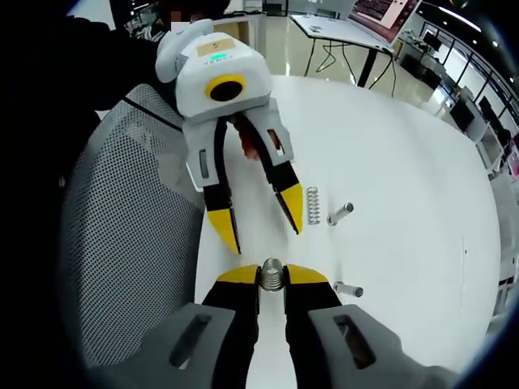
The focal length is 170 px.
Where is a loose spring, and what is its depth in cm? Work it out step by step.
Position in the image: (314, 203)
Edges: (313, 186), (313, 224)
Size in pixels = 224 - 186 = 38 px
True size ≈ 5.5 cm
Distance = focal length · true size / size in pixels = 170 · 5.5 / 38 = 24.6 cm
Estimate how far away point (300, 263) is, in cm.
20.3
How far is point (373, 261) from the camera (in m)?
0.198
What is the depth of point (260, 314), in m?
0.176
